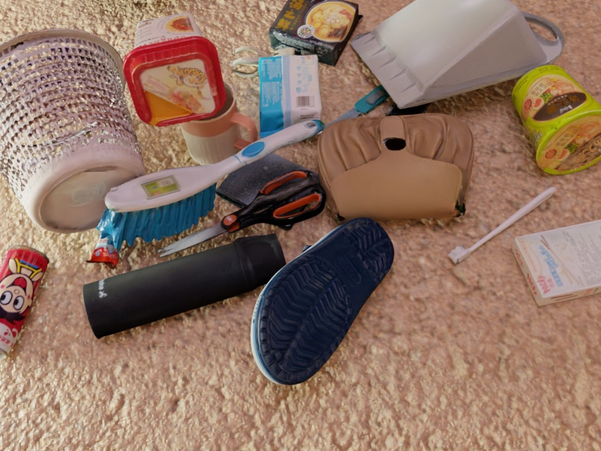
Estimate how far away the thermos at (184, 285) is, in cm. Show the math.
Edge pixels: (86, 313), (284, 254)
Real size across the view ≈ 25.6 cm
Size in the image = √((284 − 86)² + (313 − 254)²) = 207 px
Focal length ≈ 690 px
Depth = focal length × real size ÷ size in the image = 690 × 25.6 ÷ 207 = 85.3 cm
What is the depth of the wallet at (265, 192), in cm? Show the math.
Edge pixels: (216, 192), (326, 192)
Real size across the view ≈ 15.1 cm
Size in the image = 326 − 216 = 110 px
Depth = focal length × real size ÷ size in the image = 690 × 15.1 ÷ 110 = 94.7 cm
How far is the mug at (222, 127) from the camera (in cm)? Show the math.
Edge pixels: (191, 157), (251, 118)
Real size across the view ≈ 9.9 cm
Size in the image = √((251 − 191)² + (157 − 118)²) = 72 px
Depth = focal length × real size ÷ size in the image = 690 × 9.9 ÷ 72 = 94.9 cm
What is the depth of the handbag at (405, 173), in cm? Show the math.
Edge pixels: (318, 165), (472, 165)
Real size across the view ≈ 20.2 cm
Size in the image = 472 − 318 = 154 px
Depth = focal length × real size ÷ size in the image = 690 × 20.2 ÷ 154 = 90.5 cm
